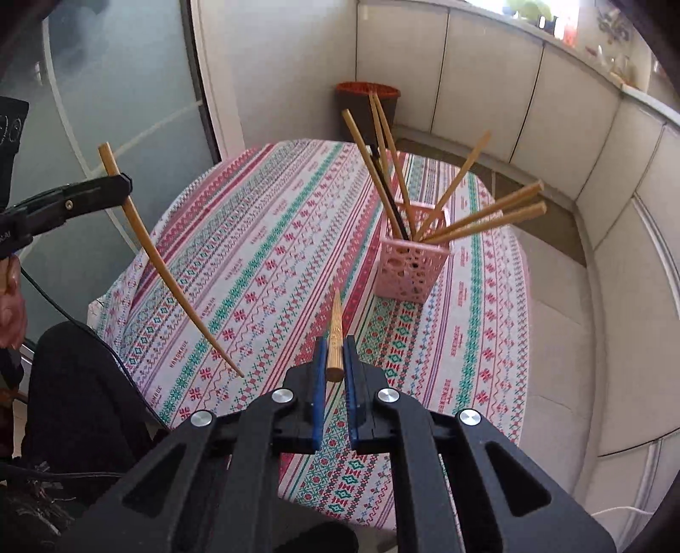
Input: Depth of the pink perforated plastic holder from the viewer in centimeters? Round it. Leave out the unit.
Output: 27
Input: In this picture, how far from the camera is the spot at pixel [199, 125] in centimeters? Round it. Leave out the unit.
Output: 39
